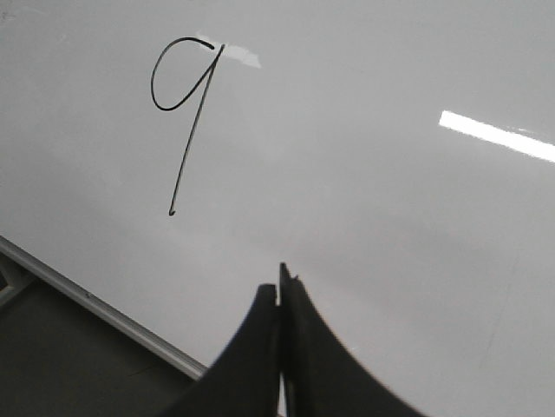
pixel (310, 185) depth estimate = 352 millimetres
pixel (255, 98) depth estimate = 366 millimetres
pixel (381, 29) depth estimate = 318 millimetres
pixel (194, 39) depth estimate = 385 millimetres
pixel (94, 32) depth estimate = 429 millimetres
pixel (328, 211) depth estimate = 347 millimetres
